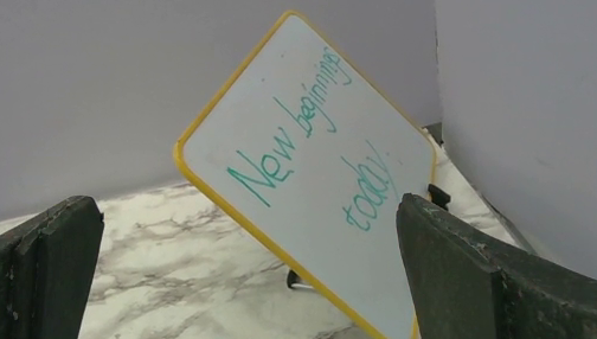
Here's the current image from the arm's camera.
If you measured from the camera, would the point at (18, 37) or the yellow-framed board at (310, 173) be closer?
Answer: The yellow-framed board at (310, 173)
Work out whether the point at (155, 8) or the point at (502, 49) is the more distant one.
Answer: The point at (155, 8)
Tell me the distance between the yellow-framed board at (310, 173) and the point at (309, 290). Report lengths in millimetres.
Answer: 151 mm
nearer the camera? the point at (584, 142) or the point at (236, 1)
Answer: The point at (584, 142)
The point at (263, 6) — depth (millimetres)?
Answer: 715 mm
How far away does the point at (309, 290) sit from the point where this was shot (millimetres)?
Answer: 582 mm
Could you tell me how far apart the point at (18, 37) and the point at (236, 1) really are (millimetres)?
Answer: 309 mm
